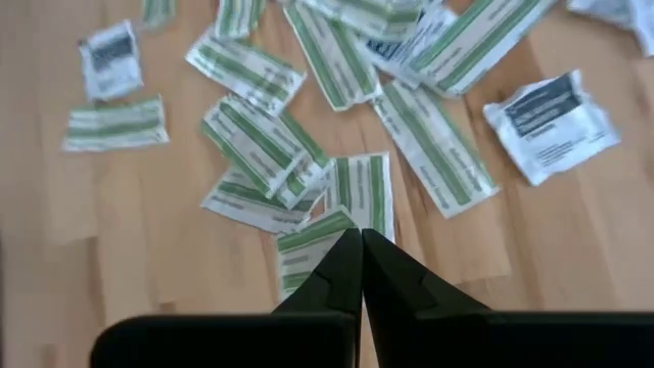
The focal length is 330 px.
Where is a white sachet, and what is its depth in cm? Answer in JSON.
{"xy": [553, 127], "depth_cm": 17.6}
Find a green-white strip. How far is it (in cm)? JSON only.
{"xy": [248, 71], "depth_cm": 22.1}
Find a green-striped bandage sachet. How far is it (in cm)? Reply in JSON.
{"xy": [441, 154], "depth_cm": 19.0}
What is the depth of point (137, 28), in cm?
24.9
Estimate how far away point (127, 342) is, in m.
0.035
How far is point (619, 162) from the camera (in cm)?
17.0
